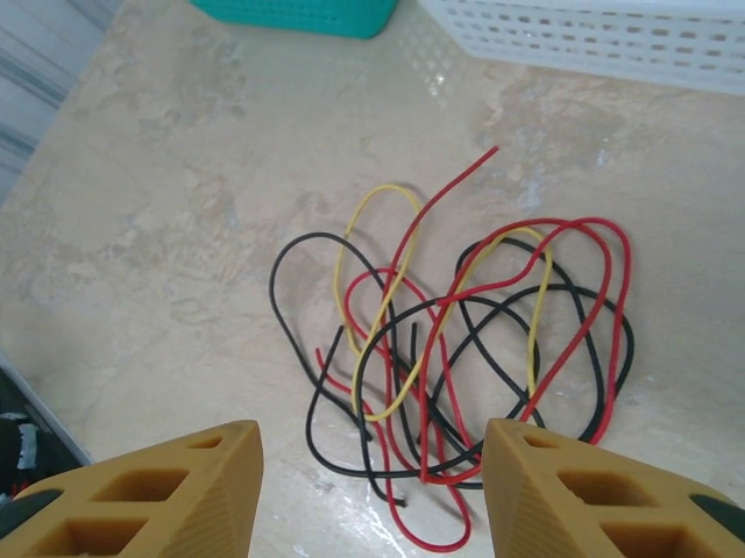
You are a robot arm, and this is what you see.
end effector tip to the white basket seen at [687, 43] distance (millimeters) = 220
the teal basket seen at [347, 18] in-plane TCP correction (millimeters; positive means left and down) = (20, -91)
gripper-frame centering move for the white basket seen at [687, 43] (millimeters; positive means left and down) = (-136, -74)
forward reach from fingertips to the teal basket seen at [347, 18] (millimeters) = 303
